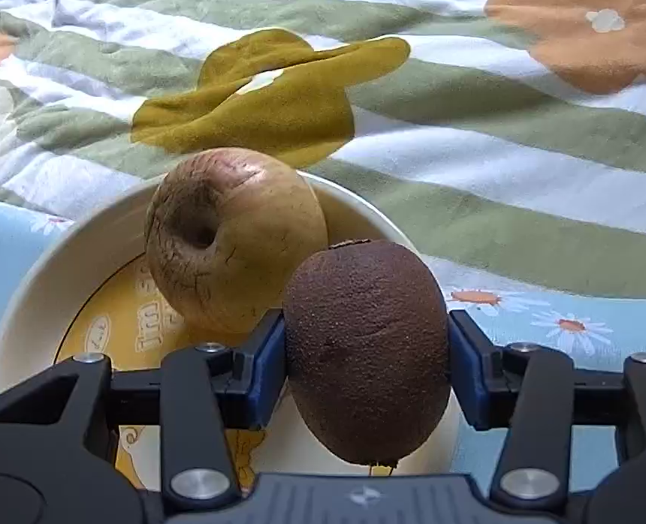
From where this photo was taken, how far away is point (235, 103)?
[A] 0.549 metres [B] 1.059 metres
A
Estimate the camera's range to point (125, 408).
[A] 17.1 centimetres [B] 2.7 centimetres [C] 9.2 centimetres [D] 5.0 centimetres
C
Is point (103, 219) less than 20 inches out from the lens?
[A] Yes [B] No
A
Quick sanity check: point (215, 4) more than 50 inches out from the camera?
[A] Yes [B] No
B
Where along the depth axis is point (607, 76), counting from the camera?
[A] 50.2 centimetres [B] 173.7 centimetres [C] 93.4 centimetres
A
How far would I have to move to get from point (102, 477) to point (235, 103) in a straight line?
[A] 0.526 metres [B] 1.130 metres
A
